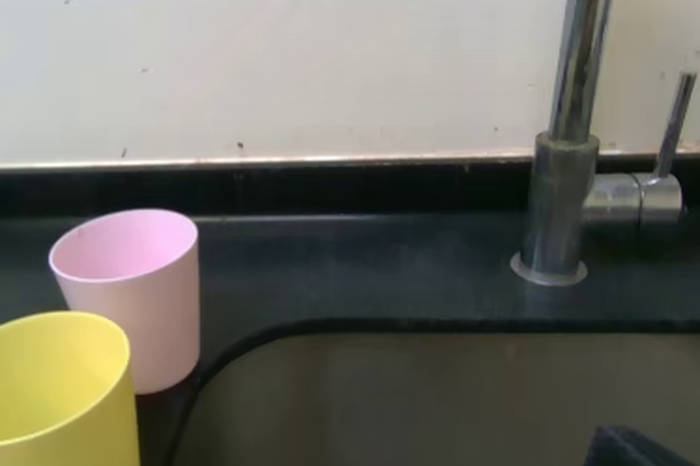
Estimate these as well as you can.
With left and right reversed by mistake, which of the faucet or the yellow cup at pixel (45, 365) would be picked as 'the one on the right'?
the yellow cup

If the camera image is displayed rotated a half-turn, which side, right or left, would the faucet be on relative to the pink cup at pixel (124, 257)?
left

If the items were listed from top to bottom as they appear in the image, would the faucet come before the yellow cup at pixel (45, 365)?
yes

